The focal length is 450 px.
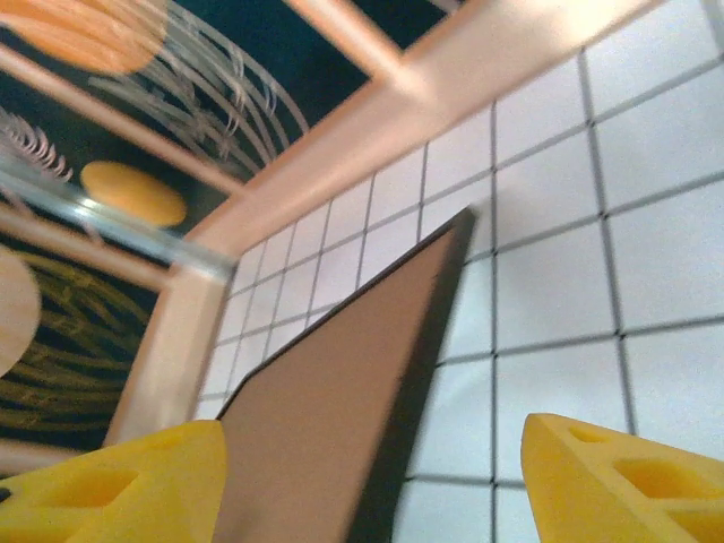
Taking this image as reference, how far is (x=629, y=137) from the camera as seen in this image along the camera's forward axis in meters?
0.360

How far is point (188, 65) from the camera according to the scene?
1.730 ft

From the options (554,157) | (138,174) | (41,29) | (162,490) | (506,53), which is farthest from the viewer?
(138,174)

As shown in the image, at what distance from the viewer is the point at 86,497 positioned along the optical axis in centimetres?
7.1

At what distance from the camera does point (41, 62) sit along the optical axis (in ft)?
1.820

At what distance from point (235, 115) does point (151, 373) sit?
507mm

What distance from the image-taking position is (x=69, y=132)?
66.6 cm

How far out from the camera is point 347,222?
64.9 centimetres

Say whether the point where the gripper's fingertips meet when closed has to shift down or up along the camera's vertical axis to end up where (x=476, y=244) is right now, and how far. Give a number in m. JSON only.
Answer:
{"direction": "up", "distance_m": 0.065}

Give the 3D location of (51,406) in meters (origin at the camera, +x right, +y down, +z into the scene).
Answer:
(-0.500, 0.210, 0.712)

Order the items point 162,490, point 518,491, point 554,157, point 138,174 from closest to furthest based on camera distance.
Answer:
point 162,490 < point 518,491 < point 554,157 < point 138,174

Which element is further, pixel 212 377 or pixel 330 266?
pixel 212 377

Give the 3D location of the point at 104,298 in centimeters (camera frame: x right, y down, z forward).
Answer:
(-46.8, 4.0, 80.8)

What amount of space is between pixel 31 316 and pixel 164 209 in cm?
27.6

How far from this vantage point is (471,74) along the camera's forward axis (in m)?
0.485

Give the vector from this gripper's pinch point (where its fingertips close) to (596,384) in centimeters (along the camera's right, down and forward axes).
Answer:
(15.9, 3.9, 21.0)

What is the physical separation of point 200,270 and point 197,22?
0.556m

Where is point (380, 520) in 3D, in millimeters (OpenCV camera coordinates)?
(8, 104, 190)

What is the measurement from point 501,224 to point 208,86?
39.4 centimetres

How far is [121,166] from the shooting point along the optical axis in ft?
2.368

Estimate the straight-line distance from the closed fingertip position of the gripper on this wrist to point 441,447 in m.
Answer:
0.311

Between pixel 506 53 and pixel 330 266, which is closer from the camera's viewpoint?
pixel 506 53

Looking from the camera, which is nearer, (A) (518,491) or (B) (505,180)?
(A) (518,491)

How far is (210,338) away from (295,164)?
0.434 meters

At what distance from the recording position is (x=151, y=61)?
1.744 ft

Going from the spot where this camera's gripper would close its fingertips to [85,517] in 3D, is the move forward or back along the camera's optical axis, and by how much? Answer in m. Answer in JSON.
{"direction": "back", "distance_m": 0.035}

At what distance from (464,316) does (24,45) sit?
60.8 centimetres
